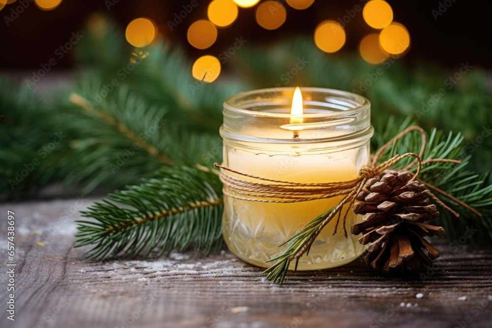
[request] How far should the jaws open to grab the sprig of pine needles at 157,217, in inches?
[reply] About 1.6 inches across.
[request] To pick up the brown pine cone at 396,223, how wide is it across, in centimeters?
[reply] Close to 4.3 centimeters.
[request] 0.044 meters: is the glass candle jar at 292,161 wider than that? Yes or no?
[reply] yes
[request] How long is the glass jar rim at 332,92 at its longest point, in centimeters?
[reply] I'd say 7.9 centimeters.
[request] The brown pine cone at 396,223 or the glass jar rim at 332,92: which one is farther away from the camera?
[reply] The glass jar rim is more distant.
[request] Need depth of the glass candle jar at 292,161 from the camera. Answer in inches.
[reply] 14.5 inches or so.
